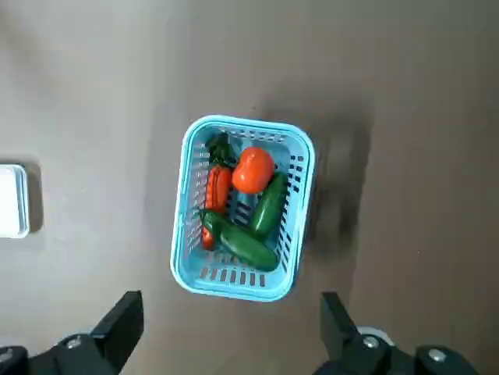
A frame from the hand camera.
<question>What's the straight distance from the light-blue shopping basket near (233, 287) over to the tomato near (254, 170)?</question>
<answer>About 19.6 cm apart.</answer>
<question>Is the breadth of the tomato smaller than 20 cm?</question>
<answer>yes</answer>
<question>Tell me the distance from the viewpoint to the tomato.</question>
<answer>About 52.6 cm.</answer>
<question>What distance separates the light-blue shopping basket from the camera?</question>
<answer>About 47.7 cm from the camera.</answer>
